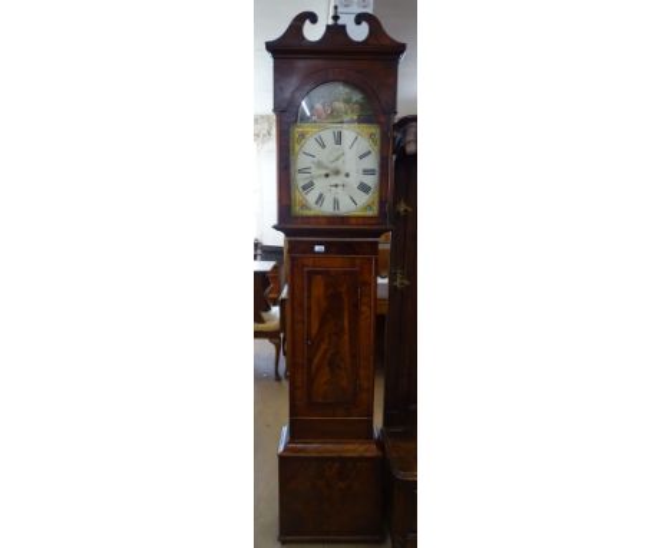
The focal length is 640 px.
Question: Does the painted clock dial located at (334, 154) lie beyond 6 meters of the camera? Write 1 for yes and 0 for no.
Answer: 0

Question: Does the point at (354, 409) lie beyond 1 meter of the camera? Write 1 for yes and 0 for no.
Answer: 1

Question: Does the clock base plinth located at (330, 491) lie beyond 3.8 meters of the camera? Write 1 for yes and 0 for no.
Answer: 0

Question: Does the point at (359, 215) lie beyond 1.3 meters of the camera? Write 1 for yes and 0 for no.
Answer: 1

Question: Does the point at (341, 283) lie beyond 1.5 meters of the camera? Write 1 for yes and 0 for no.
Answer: 1

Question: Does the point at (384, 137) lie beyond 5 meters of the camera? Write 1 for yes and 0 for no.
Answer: 0

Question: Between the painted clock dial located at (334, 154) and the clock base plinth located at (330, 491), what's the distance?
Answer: 1.36 meters

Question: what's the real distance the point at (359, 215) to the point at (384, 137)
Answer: 0.32 meters

